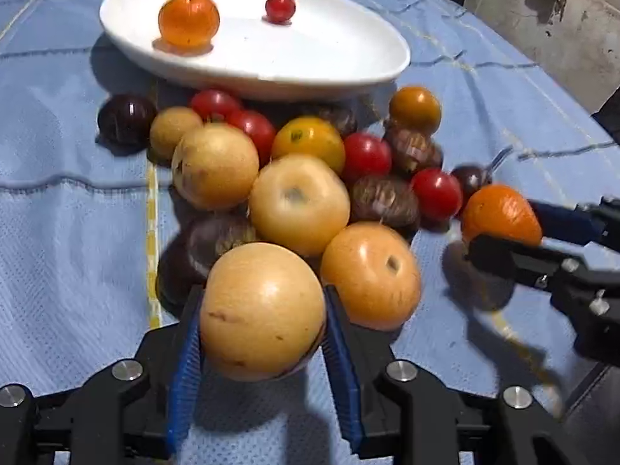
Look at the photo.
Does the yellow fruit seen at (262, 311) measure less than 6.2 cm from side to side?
yes
